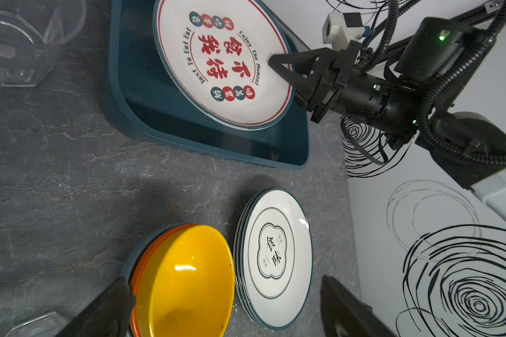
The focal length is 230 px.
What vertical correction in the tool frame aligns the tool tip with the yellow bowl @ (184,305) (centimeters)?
down by 15.9 cm
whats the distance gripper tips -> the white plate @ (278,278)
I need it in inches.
13.7 in
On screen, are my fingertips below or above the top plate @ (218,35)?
below
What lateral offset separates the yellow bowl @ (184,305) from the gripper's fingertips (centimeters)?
left by 4.3 cm
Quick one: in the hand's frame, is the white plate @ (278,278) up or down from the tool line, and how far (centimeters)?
down by 26.6 cm
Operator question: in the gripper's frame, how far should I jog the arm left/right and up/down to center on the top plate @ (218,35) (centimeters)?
left by 0.5 cm and up by 8.4 cm
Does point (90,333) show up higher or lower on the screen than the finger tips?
lower
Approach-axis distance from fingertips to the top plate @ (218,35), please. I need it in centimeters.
27.4 cm
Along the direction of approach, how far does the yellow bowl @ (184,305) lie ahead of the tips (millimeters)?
94 mm
